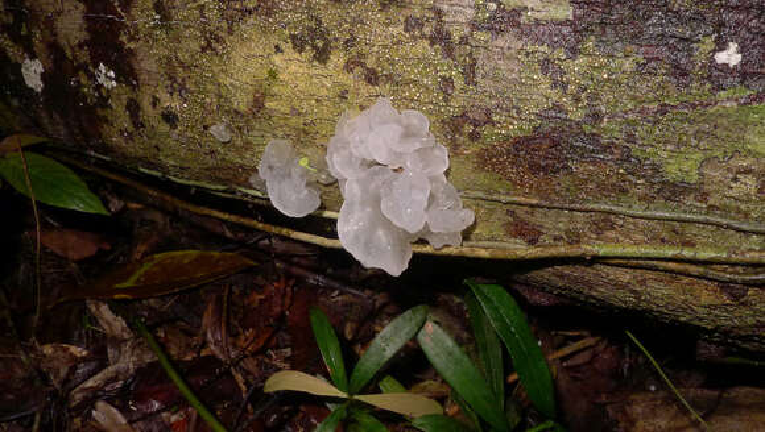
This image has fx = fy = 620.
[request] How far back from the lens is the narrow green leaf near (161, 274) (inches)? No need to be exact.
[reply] 11in
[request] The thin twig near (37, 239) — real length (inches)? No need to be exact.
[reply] 4in
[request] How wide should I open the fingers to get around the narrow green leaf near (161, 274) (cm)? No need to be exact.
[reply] 2cm
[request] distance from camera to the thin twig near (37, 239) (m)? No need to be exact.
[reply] 0.30m
